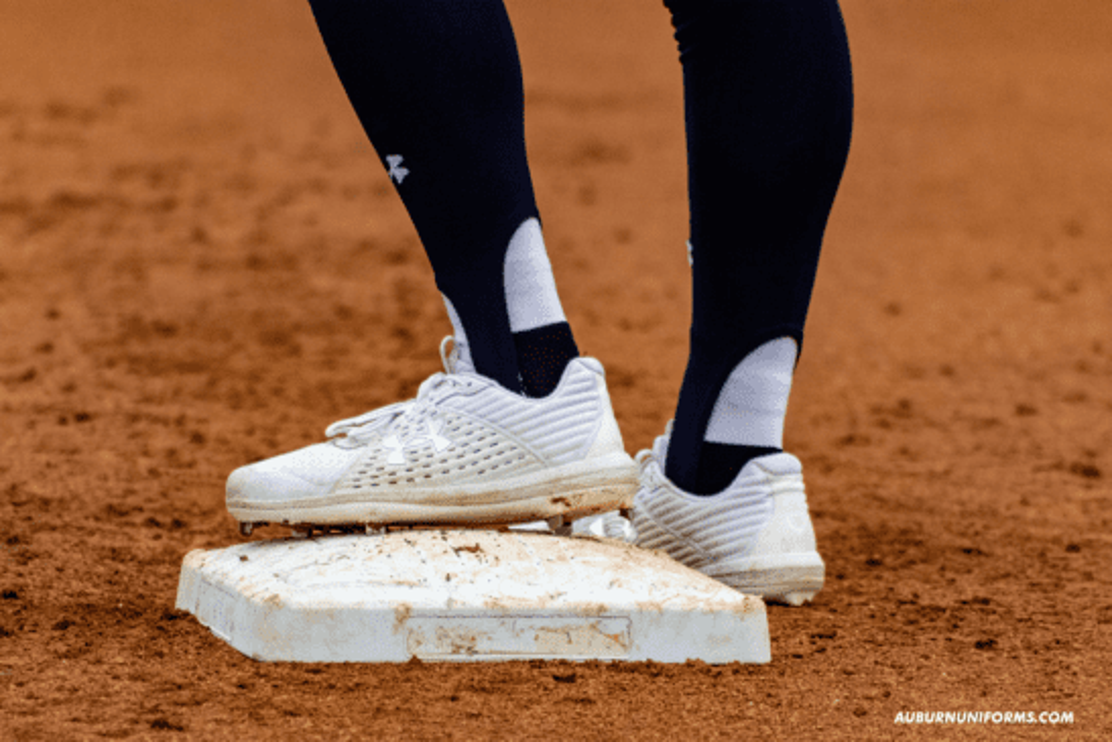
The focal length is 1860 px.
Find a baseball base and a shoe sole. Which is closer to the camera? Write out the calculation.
Baseball base: at (466, 600), depth: about 122.0 cm
Shoe sole: at (497, 513), depth: about 135.4 cm
Comparison: 122.0 < 135.4
Answer: baseball base
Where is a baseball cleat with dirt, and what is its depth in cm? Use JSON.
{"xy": [452, 462], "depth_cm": 134.2}
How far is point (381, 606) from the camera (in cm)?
120.8
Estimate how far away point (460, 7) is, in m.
1.317
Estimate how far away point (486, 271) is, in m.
1.350
